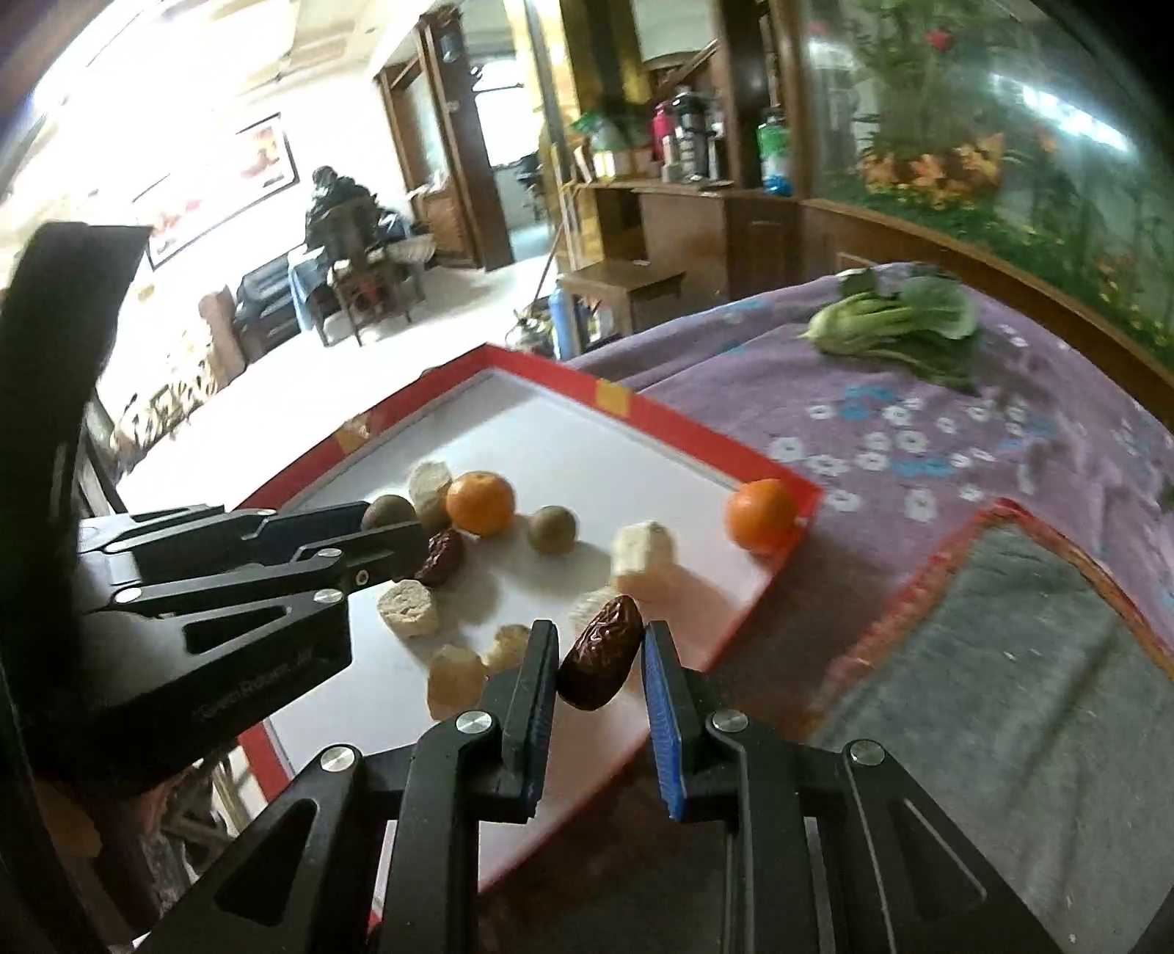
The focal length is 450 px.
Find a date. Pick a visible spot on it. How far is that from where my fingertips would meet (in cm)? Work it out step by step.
Where the fingertips would meet: pixel (596, 646), depth ≈ 12.9 cm
Date: pixel (600, 652), depth ≈ 11.5 cm
Forward = object depth − fingertip depth = 11.5 − 12.9 = -1.4 cm
Right of the fingertips ≈ 0.1 cm
Down from the fingertips ≈ -0.2 cm
Straight-line distance = √(forward² + right² + down²) = √((-1.4)² + 0.1² + (-0.2)²) = 1.4 cm
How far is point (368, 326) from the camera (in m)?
2.860
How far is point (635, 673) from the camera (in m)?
0.164
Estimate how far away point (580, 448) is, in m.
0.260
